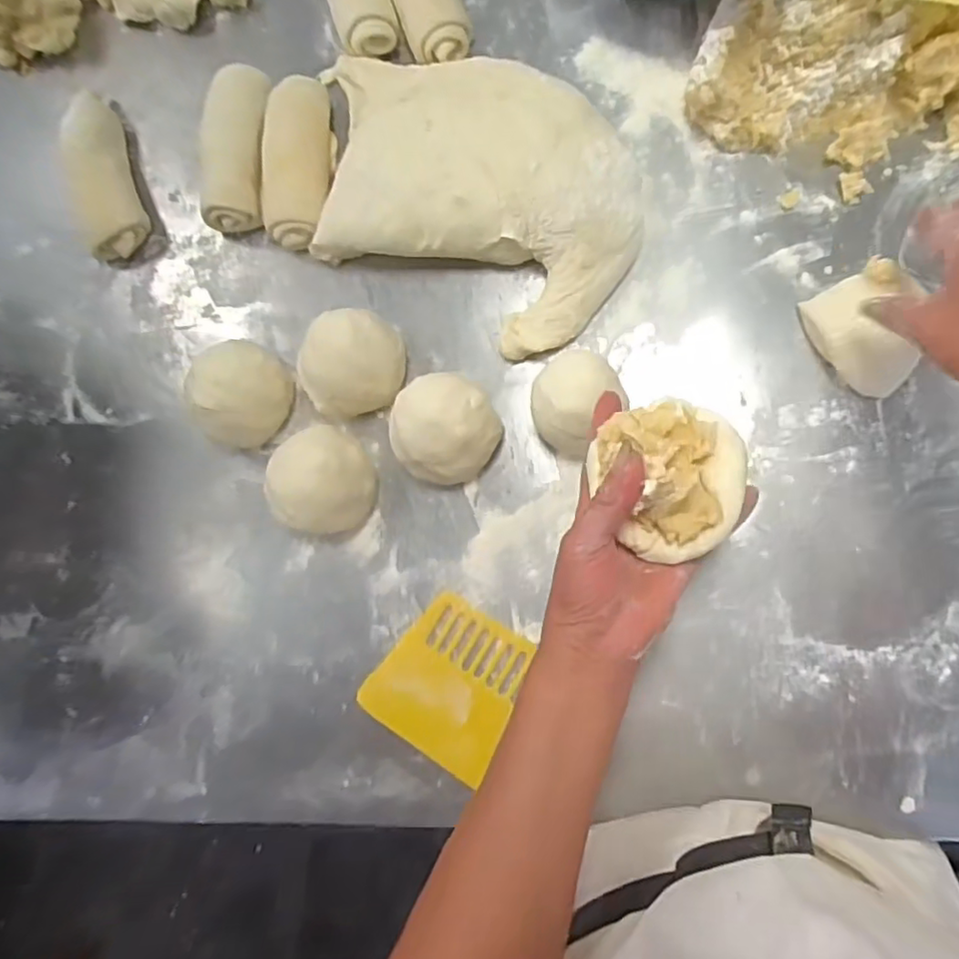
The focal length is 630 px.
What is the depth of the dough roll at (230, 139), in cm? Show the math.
Edges: (238, 63), (226, 235)
True size ≈ 15.5 cm
Apparent size = sqrt((238 - 226)^2 + (235 - 63)^2) = 172 px
Distance from the camera = focal length * true size / apparent size = 630 * 15.5 / 172 = 56.8 cm
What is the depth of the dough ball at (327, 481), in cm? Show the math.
Edges: (264, 481), (378, 481)
True size ≈ 9.4 cm
Apparent size = 378 - 264 = 114 px
Distance from the camera = focal length * true size / apparent size = 630 * 9.4 / 114 = 51.9 cm
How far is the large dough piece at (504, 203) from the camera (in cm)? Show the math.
Edges: (309, 244), (641, 242)
True size ≈ 28.3 cm
Apparent size = sqrt((641 - 309)^2 + (244 - 242)^2) = 332 px
Distance from the camera = focal length * true size / apparent size = 630 * 28.3 / 332 = 53.7 cm
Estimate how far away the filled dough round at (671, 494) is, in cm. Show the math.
Edges: (666, 398), (665, 564)
True size ≈ 9.9 cm
Apparent size = sqrt((666 - 665)^2 + (564 - 398)^2) = 166 px
Distance from the camera = focal length * true size / apparent size = 630 * 9.9 / 166 = 37.6 cm
